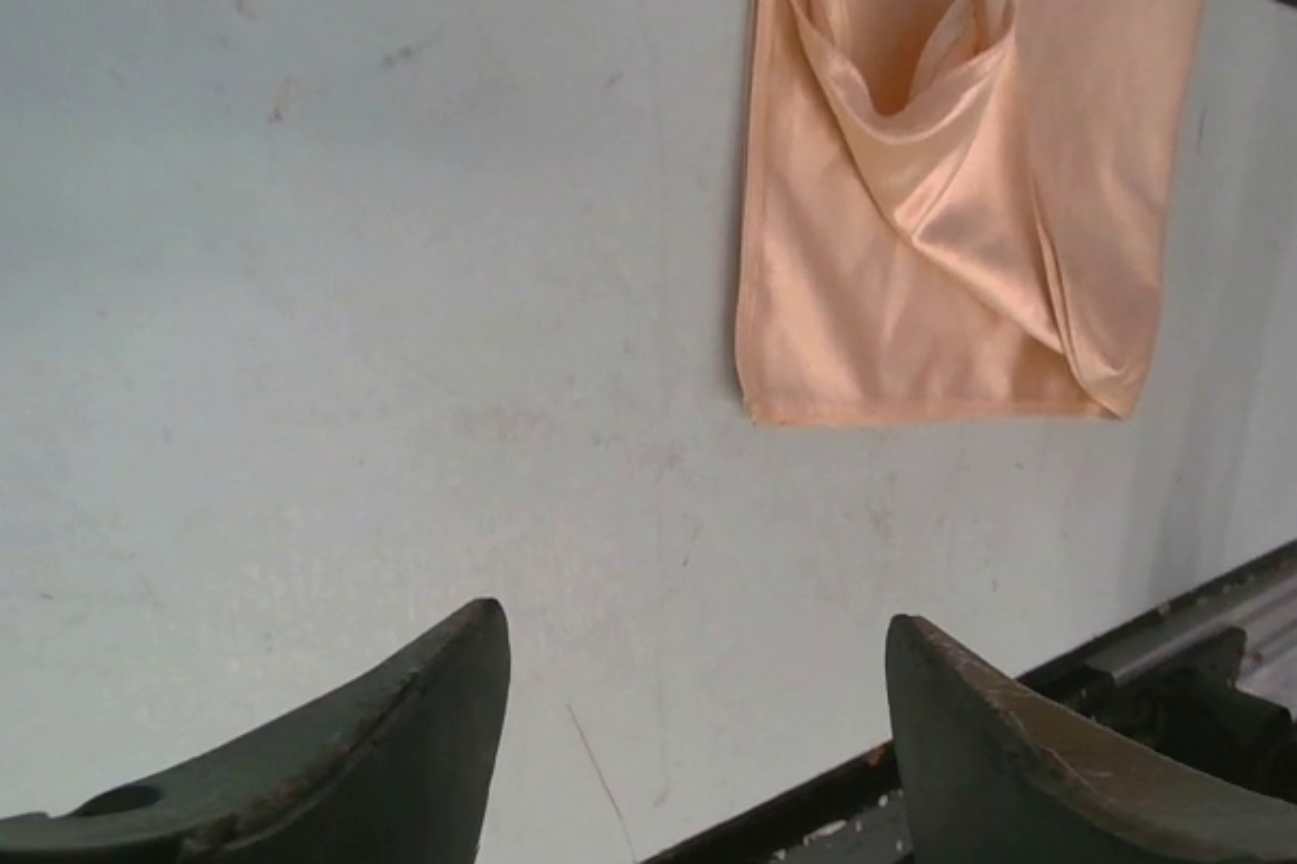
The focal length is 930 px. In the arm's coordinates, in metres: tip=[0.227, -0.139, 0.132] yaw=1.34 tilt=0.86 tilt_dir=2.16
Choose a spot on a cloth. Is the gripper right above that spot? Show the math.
Cloth: pixel (961, 119)
Going straight down, the gripper lands at: (399, 481)
Error right in the picture: about 0.217 m
Error up in the picture: about 0.103 m
Picture right, in the arm's axes = (cos(yaw), sin(yaw)) = (cos(1.34), sin(1.34)) = (0.229, 0.973)
Picture up, in the arm's axes = (-sin(yaw), cos(yaw)) = (-0.973, 0.229)
Move = error right * picture right + error up * picture up = 0.217 * (0.229, 0.973) + 0.103 * (-0.973, 0.229) = (-0.051, 0.235) m
New position = tip + move = (0.227, -0.139) + (-0.051, 0.235) = (0.176, 0.096) m
Length of the move = sqrt((-0.051)^2 + 0.235^2) = 0.240 m
Lined up (within 0.02 m)? 0.240 >= 0.02, so no
